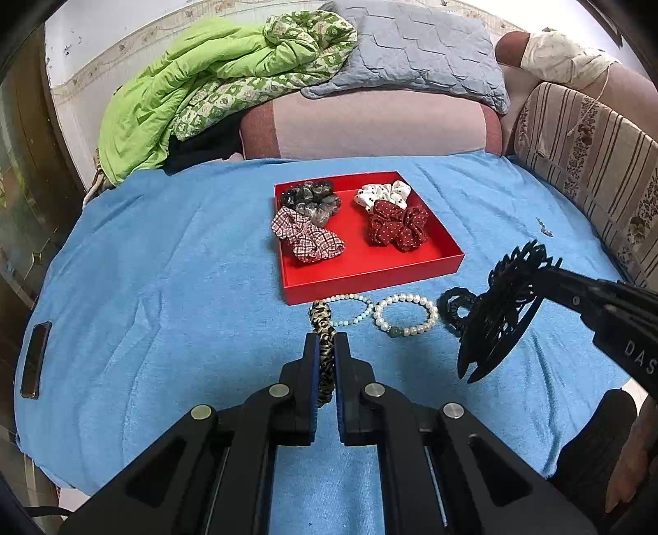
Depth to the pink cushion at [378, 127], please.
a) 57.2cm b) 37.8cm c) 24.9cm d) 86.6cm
a
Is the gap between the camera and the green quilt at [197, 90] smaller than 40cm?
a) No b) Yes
a
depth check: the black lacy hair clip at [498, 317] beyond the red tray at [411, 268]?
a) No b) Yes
a
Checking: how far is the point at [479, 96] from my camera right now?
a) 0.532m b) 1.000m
a
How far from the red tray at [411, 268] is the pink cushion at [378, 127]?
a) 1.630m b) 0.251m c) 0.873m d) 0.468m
d
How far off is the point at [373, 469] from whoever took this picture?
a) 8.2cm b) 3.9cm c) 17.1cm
c
